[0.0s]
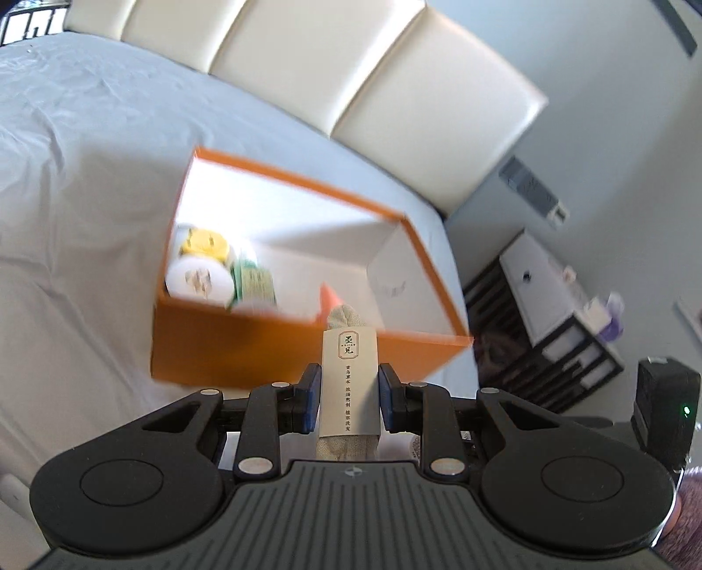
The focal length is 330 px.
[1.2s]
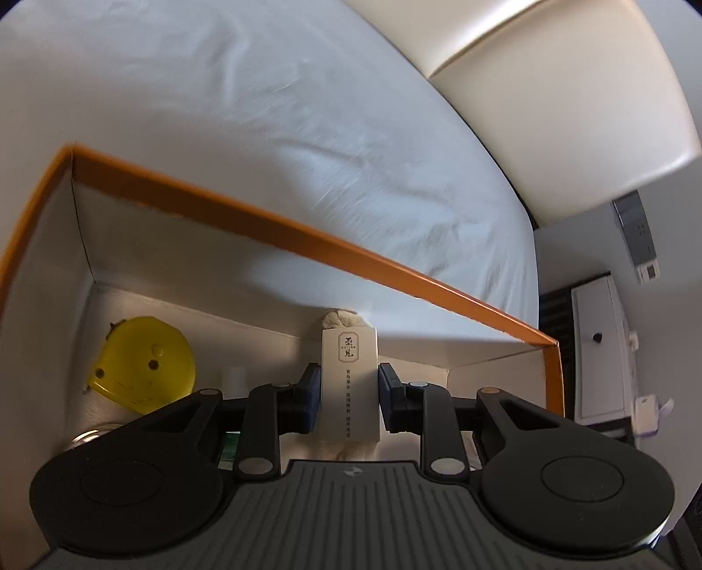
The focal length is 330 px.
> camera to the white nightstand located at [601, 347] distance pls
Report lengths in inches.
24.7 in
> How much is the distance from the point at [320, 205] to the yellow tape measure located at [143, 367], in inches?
7.3 in
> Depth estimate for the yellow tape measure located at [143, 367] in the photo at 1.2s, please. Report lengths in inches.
5.0 in
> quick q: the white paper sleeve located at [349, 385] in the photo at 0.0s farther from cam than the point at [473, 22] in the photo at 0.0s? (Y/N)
N
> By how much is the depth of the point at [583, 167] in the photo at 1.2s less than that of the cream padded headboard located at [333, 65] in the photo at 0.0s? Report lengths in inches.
8.3 in
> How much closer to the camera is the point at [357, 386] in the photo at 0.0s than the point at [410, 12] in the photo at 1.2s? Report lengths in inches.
13.1 in
